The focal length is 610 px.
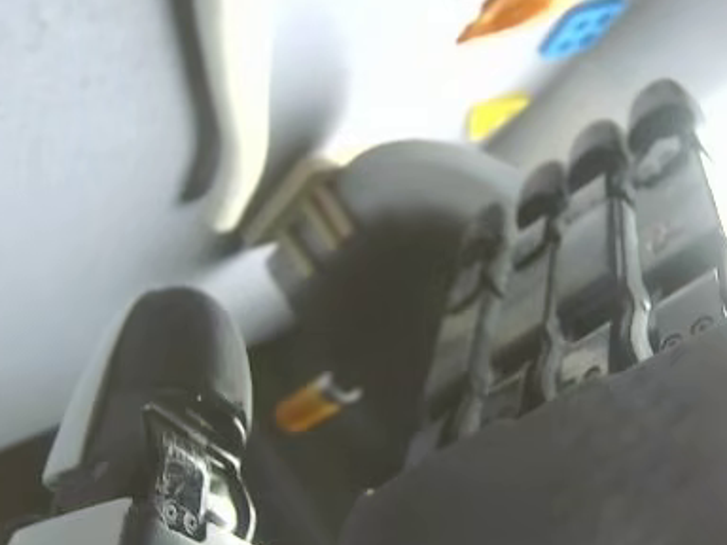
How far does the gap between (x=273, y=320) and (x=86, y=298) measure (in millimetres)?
412

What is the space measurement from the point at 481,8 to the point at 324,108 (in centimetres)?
9.4

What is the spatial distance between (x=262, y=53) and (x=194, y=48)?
0.026 m

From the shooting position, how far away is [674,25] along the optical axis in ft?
1.231

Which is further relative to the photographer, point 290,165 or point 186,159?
point 290,165

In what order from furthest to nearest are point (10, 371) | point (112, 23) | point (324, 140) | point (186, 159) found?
point (10, 371) → point (324, 140) → point (186, 159) → point (112, 23)

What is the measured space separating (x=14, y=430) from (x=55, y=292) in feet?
1.268

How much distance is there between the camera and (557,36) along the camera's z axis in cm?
36.4

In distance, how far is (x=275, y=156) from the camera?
0.357 m

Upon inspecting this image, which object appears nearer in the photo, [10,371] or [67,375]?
[10,371]

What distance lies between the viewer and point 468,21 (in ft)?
1.019

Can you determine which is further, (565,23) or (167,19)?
(565,23)

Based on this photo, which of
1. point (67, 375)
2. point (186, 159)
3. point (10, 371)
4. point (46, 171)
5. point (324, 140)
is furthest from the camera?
point (67, 375)

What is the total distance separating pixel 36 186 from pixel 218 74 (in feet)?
0.327

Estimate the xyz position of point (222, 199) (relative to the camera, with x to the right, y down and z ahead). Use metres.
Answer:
(-0.072, -0.038, 0.338)

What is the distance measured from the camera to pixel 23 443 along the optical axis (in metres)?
0.771

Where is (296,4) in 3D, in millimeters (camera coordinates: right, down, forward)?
(-24, -100, 240)

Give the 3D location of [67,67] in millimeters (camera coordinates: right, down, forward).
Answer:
(-95, -67, 221)

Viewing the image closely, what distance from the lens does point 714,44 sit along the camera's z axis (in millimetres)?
364

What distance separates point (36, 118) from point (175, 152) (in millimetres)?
73

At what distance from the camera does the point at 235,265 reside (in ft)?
1.728

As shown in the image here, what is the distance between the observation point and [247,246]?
0.493 m

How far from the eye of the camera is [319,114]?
33.3 cm
